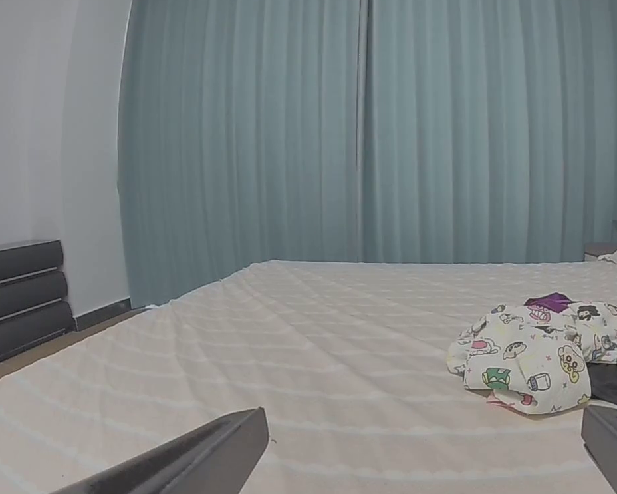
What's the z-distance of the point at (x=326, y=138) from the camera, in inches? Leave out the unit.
71.7
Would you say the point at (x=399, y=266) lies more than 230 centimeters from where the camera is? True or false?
false
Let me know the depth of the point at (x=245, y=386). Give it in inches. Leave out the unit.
21.2
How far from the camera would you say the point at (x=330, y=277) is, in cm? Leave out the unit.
124.7
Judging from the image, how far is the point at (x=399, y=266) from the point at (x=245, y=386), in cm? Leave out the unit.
100.7
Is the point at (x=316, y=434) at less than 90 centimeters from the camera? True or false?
true
